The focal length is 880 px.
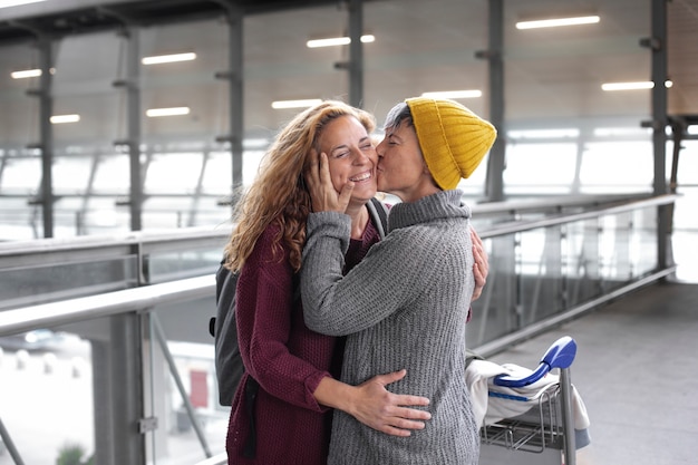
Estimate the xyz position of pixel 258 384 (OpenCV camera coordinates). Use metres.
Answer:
(-0.17, 0.29, 1.66)

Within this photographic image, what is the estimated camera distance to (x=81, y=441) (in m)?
2.92

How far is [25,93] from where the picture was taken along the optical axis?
14.2 m

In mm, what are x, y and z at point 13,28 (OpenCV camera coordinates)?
(-5413, -3296, 14281)

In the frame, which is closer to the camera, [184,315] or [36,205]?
[184,315]

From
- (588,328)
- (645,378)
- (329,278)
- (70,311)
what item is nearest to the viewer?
(329,278)

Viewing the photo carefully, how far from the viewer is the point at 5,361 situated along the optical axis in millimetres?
2697

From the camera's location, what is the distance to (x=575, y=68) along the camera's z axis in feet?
34.0

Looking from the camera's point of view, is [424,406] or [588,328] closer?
[424,406]

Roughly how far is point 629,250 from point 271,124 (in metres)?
5.01

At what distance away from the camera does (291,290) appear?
1.61m

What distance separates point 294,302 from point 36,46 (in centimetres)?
1381

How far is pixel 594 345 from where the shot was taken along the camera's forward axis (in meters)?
6.11

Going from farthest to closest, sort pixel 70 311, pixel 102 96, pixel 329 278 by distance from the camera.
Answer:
1. pixel 102 96
2. pixel 70 311
3. pixel 329 278

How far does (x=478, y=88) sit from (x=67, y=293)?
736 centimetres

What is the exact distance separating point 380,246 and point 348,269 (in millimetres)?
168

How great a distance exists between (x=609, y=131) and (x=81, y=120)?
7.79m

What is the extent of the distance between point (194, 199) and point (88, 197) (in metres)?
1.98

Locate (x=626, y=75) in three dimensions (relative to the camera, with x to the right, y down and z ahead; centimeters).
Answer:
(319, -181, 1017)

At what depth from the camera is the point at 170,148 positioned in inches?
497

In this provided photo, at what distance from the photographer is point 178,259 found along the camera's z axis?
534 cm

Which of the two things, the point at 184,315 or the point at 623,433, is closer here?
the point at 184,315

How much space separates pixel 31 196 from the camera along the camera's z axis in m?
13.7
